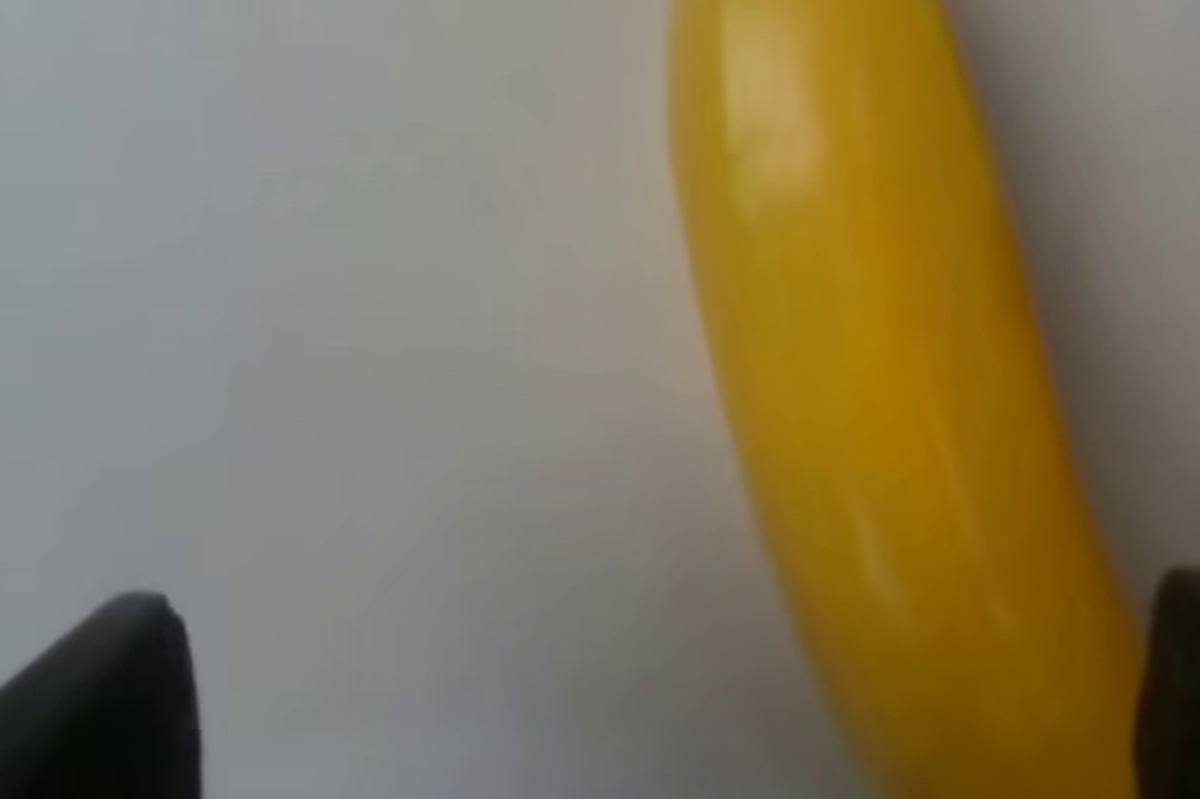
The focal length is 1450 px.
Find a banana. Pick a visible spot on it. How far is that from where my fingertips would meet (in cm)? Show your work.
Where the fingertips would meet: at (667, 630), depth ≈ 12.4 cm
Banana: at (956, 598), depth ≈ 15.1 cm
Ahead = object depth - fingertip depth = 15.1 - 12.4 = 2.7 cm
Right of the fingertips ≈ 3.1 cm
Down from the fingertips ≈ 0.3 cm
Total distance = √(ahead² + right² + down²) = √(2.7² + 3.1² + 0.3²) = 4.1 cm
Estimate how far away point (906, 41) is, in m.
0.147
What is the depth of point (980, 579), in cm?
15.1
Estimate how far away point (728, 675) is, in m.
0.191
